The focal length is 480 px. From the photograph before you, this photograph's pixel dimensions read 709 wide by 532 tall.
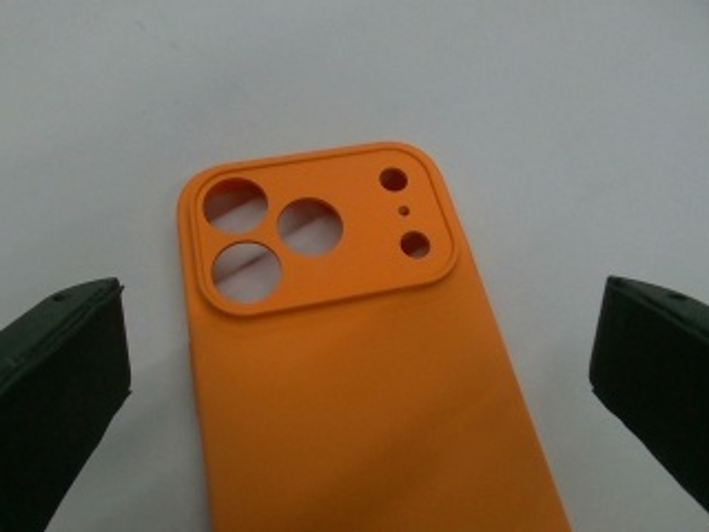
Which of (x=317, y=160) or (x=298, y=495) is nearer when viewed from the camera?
(x=298, y=495)

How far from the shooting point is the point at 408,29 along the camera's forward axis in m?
0.179

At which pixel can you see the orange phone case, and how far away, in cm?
(357, 366), 11.6 cm

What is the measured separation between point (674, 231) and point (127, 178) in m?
0.169

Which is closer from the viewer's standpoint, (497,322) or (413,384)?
(413,384)

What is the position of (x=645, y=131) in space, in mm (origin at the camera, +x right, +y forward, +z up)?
(99, 173, 46)

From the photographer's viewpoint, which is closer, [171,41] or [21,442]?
[21,442]

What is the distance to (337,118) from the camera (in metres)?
0.158

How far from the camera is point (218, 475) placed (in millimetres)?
102

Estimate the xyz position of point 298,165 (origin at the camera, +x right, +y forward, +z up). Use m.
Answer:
(-0.016, 0.134, 0.028)

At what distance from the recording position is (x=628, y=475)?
0.126 metres

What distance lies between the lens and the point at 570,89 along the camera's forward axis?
0.177m

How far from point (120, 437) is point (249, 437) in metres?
0.033

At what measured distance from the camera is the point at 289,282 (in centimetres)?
12.0

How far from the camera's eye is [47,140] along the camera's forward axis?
140mm

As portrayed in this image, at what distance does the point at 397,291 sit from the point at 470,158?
6.0 centimetres

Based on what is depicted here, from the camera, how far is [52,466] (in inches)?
2.53

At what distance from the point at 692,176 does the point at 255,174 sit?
0.467ft
